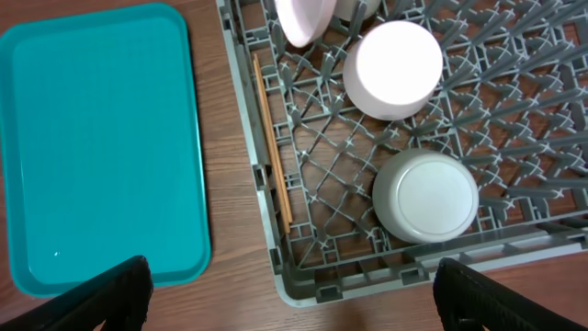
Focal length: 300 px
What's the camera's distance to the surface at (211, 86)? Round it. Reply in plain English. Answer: Maybe 45 cm.
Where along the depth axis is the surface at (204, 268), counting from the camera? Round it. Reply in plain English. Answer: 42 cm or so.
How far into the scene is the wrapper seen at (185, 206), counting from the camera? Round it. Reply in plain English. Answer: This photo doesn't show any wrapper.
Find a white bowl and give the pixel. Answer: (397, 69)
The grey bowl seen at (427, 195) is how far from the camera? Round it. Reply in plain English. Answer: That's 33 cm.
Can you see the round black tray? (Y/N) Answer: N
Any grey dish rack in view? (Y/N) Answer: Y
